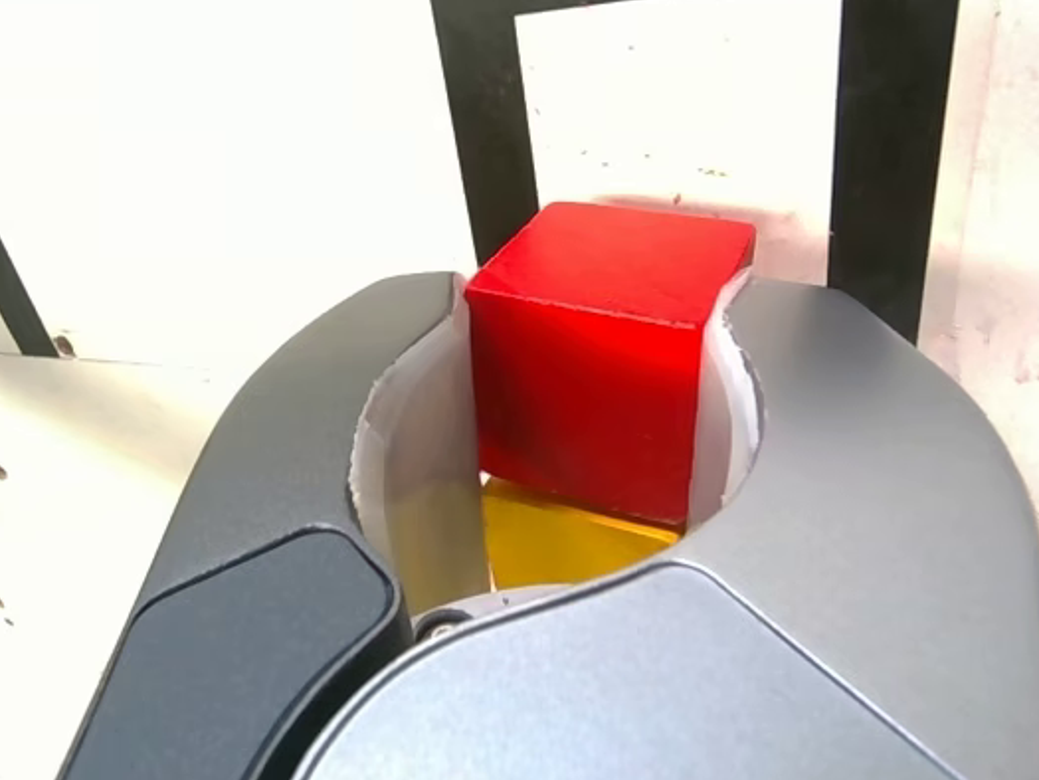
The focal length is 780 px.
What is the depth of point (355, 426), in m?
0.087
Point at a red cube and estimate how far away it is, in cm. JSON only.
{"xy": [608, 355], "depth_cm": 11.3}
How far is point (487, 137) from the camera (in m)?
0.174
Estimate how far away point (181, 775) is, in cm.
5.7
